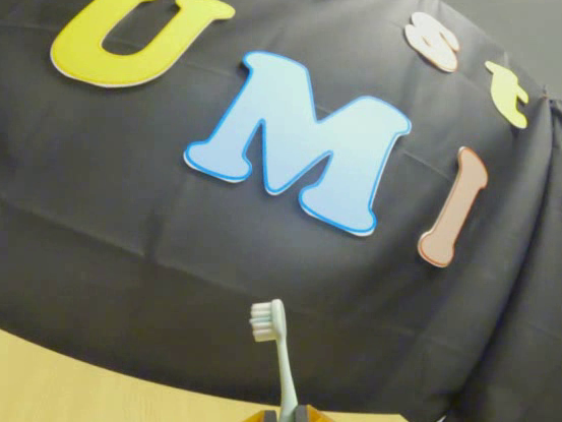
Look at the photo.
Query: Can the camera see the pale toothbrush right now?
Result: yes
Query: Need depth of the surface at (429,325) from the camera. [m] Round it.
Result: 0.76 m
